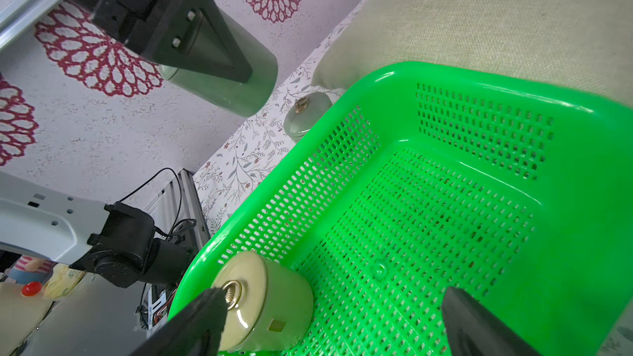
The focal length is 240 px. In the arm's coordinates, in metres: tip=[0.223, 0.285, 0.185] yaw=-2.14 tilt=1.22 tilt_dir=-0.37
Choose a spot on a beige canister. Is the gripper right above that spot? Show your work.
Beige canister: at (261, 302)
Where the gripper would land: (426, 348)
Gap right in the image ≈ -0.115 m
Gap up in the image ≈ 0.027 m
Image right, in the arm's axes = (cos(yaw), sin(yaw)) = (cos(-2.14), sin(-2.14)) = (-0.539, -0.842)
Image up, in the arm's axes = (-sin(yaw), cos(yaw)) = (0.842, -0.539)
Move = gap right * image right + gap up * image up = -0.115 * (-0.539, -0.842) + 0.027 * (0.842, -0.539) = (0.085, 0.082) m
Goal = tip + move = (0.223, 0.285) + (0.085, 0.082) = (0.308, 0.367) m
Distance to move = sqrt(0.085^2 + 0.082^2) = 0.118 m
Lined up (within 0.02 m)? 0.118 >= 0.02, so no
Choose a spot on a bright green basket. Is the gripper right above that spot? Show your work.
Bright green basket: at (474, 79)
Where the gripper would land: (426, 348)
Gap right in the image ≈ 0.108 m
Gap up in the image ≈ 0.182 m
Image right, in the arm's axes = (cos(yaw), sin(yaw)) = (cos(-2.14), sin(-2.14)) = (-0.539, -0.842)
Image up, in the arm's axes = (-sin(yaw), cos(yaw)) = (0.842, -0.539)
Move = gap right * image right + gap up * image up = 0.108 * (-0.539, -0.842) + 0.182 * (0.842, -0.539) = (0.095, -0.189) m
Goal = tip + move = (0.223, 0.285) + (0.095, -0.189) = (0.318, 0.096) m
Distance to move = sqrt(0.095^2 + (-0.189)^2) = 0.212 m
Lined up (within 0.02 m)? 0.212 >= 0.02, so no
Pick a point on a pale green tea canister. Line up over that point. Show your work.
Pale green tea canister: at (233, 83)
Where the gripper would land: (426, 348)
Gap right in the image ≈ -0.092 m
Gap up in the image ≈ 0.176 m
Image right, in the arm's axes = (cos(yaw), sin(yaw)) = (cos(-2.14), sin(-2.14)) = (-0.539, -0.842)
Image up, in the arm's axes = (-sin(yaw), cos(yaw)) = (0.842, -0.539)
Move = gap right * image right + gap up * image up = -0.092 * (-0.539, -0.842) + 0.176 * (0.842, -0.539) = (0.198, -0.017) m
Goal = tip + move = (0.223, 0.285) + (0.198, -0.017) = (0.421, 0.268) m
Distance to move = sqrt(0.198^2 + (-0.017)^2) = 0.199 m
Lined up to begin with (within 0.02 m)? 0.199 >= 0.02, so no
